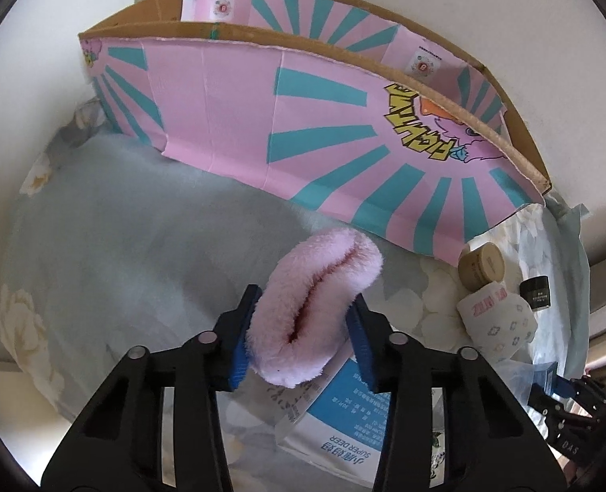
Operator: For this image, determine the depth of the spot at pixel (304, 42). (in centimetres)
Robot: 6.9 centimetres from the camera.
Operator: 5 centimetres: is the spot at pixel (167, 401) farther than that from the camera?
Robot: Yes.
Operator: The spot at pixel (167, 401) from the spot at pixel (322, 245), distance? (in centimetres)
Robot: I get 11.4 centimetres.
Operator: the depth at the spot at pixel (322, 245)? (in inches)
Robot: Somewhere near 4.4 inches.
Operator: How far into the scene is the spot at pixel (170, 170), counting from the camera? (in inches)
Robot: It's about 5.6 inches away.
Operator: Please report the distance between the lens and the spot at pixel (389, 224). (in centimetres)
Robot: Approximately 14.7 centimetres.
